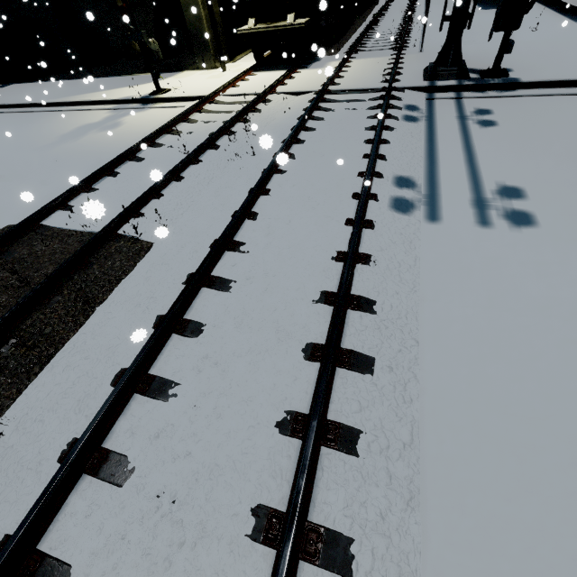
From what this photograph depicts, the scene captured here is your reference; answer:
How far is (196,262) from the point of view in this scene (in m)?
4.59

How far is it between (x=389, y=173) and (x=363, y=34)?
14814mm

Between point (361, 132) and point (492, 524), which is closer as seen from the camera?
point (492, 524)

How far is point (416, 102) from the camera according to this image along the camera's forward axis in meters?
8.48

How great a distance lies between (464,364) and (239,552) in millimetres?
2792

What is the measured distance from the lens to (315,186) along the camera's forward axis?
5809 mm

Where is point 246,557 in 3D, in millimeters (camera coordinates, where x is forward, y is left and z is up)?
(2186, 318, -2039)

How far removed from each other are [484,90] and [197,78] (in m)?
11.6

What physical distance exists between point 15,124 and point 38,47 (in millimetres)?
7913

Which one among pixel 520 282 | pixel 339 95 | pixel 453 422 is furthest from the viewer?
pixel 339 95

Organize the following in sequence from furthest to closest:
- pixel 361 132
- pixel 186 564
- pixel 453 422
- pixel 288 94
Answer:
pixel 288 94, pixel 361 132, pixel 453 422, pixel 186 564

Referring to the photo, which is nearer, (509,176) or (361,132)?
(509,176)

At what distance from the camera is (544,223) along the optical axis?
15.0 feet

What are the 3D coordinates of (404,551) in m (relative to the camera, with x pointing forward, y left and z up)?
(2.20, -0.88, -2.01)

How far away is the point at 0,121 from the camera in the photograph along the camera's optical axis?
518 inches

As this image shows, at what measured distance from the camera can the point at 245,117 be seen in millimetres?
8516

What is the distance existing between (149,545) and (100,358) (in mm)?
2113

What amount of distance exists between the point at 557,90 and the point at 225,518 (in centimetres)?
1222

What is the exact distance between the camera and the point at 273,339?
11.4 ft

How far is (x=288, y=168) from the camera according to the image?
21.1 ft

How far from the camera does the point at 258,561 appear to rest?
2.16 metres

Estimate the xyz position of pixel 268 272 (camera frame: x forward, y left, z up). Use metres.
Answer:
(4.29, 0.30, 0.23)

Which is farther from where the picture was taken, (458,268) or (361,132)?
(361,132)
